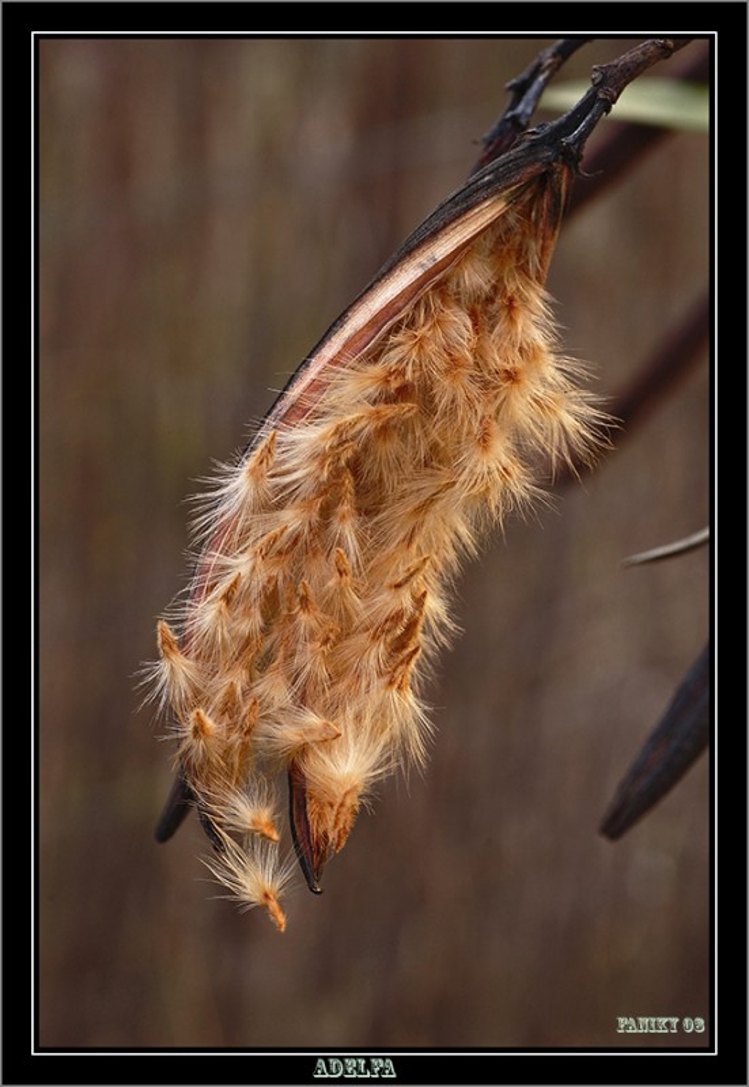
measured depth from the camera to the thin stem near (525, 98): 0.24 meters
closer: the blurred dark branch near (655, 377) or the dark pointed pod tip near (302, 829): The dark pointed pod tip
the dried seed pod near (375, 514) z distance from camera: 0.22 meters
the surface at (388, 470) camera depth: 0.22 meters
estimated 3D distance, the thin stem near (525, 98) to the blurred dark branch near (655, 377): 0.08 meters
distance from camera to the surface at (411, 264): 0.22 meters
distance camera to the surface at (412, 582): 0.22 meters
